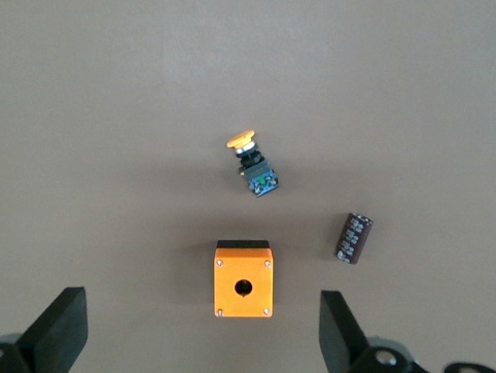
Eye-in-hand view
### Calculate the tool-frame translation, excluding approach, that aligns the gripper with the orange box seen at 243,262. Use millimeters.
Aligning the claw with the orange box seen at 243,262 in the gripper frame takes 26 mm to the right and 109 mm down.

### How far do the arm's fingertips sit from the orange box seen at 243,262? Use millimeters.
The gap from the gripper tips to the orange box seen at 243,262 is around 334 mm.

